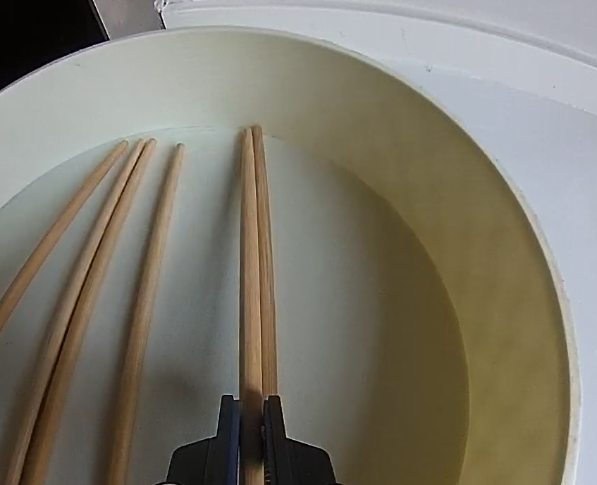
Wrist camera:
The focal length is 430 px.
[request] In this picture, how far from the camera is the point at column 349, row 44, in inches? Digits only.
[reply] 11.2
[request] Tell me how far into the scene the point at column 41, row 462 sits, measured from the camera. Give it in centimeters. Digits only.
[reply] 12.7
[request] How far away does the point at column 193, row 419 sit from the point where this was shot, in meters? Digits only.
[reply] 0.140
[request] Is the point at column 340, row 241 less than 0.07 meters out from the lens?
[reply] Nope.
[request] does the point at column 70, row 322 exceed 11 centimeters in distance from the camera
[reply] Yep.
